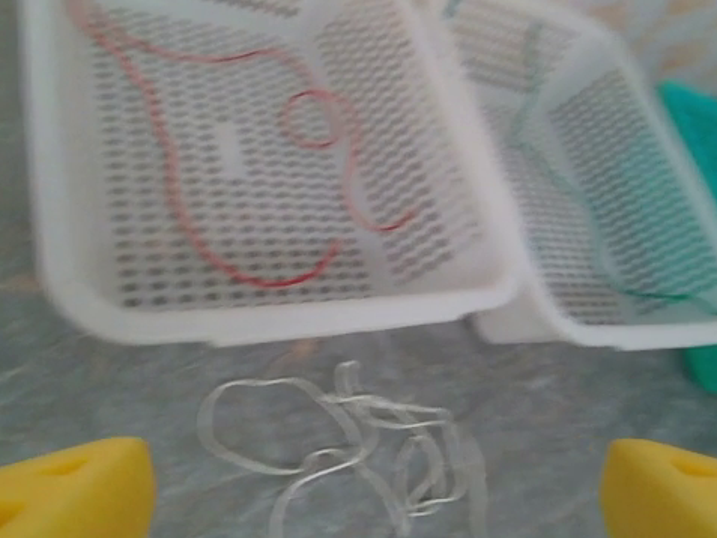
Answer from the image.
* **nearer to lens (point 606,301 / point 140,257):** point 140,257
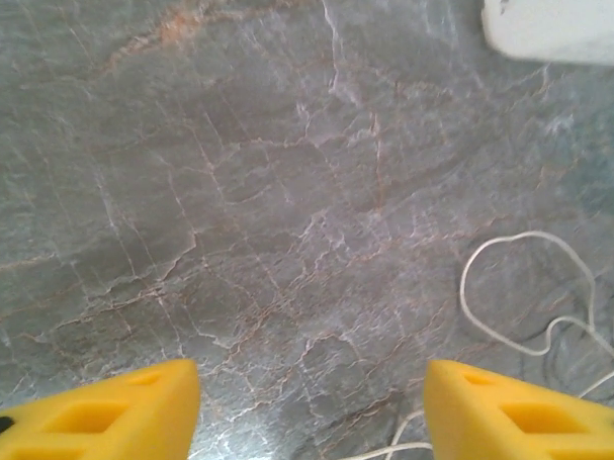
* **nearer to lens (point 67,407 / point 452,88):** point 67,407
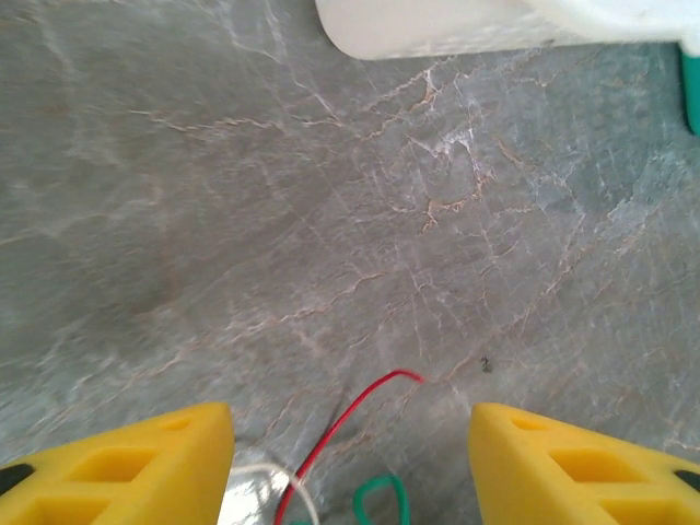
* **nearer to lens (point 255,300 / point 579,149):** point 255,300
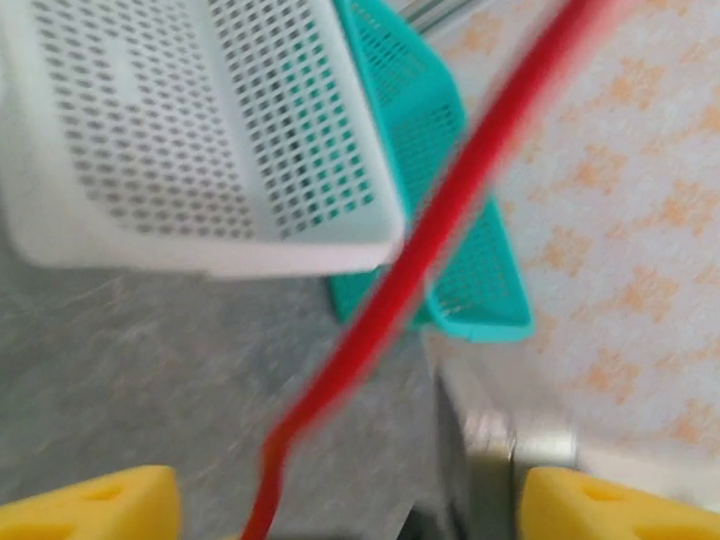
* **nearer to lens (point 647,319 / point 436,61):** point 647,319
